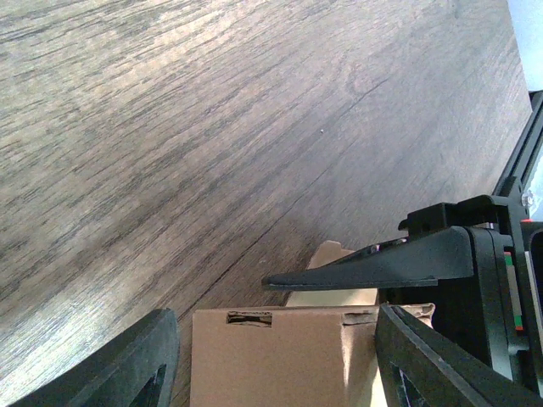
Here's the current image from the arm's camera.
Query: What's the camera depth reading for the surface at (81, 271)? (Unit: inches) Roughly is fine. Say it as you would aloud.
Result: five inches
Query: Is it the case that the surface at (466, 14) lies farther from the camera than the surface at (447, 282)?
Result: yes
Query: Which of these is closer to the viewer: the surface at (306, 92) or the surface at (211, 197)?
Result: the surface at (211, 197)
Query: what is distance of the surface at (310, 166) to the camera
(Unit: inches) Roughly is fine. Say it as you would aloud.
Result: eight inches
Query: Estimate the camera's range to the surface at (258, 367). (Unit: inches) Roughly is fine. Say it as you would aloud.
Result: four inches
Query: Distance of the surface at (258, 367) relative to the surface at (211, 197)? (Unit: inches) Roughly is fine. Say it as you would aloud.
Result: three inches
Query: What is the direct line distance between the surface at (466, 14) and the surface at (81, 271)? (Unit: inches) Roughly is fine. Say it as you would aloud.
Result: seventeen inches
